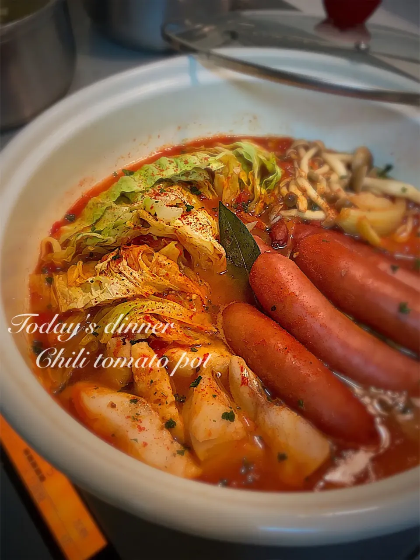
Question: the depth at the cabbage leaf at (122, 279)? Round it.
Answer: 35 cm.

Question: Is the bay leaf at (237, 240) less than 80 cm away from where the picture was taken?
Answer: Yes.

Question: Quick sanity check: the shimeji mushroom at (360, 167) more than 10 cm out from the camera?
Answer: Yes.

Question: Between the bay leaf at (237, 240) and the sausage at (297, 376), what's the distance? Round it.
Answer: 9 cm.

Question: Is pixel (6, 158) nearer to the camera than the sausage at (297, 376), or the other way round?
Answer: The sausage at (297, 376).

